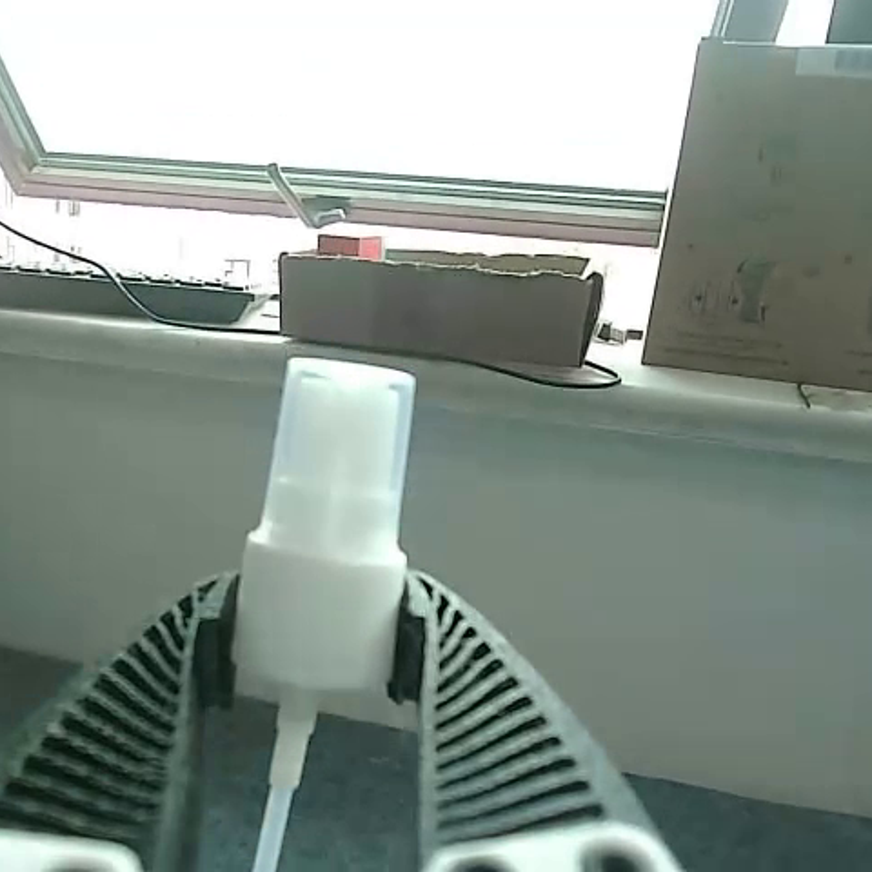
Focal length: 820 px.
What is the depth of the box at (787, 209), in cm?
43.6
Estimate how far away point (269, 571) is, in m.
0.118
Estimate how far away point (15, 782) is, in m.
0.082
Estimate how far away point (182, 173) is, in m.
0.911
